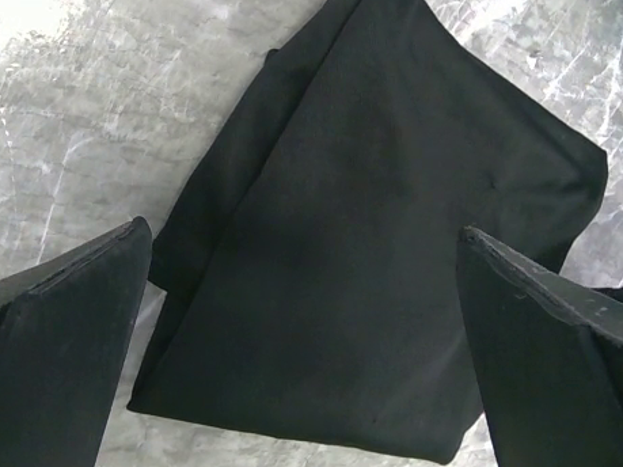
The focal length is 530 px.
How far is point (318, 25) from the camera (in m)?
0.26
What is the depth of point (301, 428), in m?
0.28
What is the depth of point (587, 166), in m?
0.36
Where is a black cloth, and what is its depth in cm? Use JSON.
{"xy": [304, 254], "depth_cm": 26.9}
